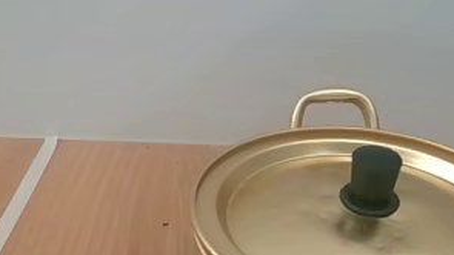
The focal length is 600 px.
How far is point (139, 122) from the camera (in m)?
0.488
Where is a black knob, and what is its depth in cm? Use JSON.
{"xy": [370, 178], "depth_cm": 27.2}
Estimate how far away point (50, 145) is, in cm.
48.7
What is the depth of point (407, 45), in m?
0.448
